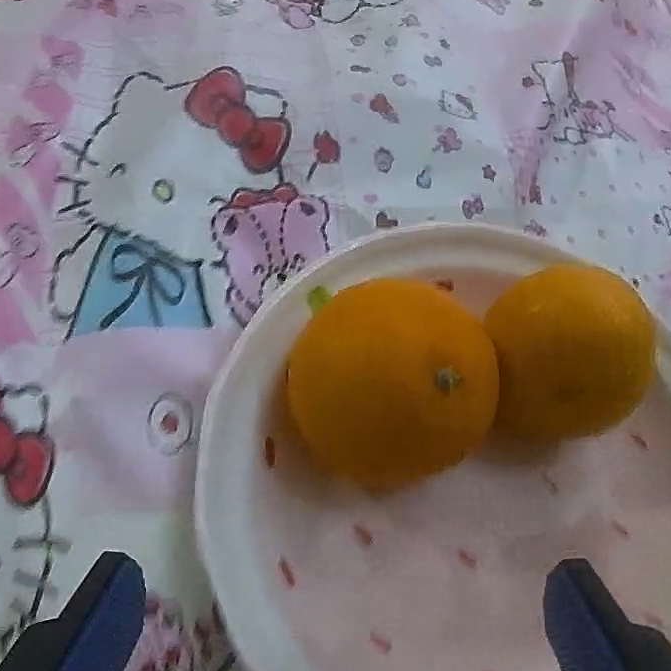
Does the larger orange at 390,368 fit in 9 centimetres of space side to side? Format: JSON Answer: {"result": true}
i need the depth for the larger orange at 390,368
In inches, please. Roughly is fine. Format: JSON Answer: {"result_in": 6}
